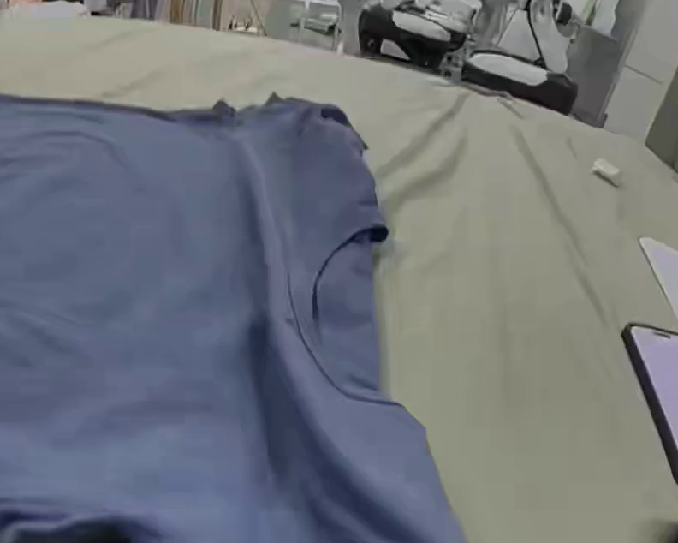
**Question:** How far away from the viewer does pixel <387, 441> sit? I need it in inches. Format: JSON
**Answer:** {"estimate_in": 8.3}

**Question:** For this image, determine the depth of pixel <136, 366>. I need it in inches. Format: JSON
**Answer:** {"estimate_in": 9.6}

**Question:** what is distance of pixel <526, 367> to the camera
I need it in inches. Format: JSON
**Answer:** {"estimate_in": 11.8}

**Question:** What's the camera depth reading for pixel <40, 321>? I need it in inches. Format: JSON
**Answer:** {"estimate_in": 10.0}

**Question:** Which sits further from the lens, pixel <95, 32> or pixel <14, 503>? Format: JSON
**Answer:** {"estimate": "pixel <95, 32>"}

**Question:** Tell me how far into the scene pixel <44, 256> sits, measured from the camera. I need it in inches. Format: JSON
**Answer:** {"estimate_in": 11.7}

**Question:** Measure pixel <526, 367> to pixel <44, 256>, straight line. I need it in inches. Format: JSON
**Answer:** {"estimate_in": 13.1}

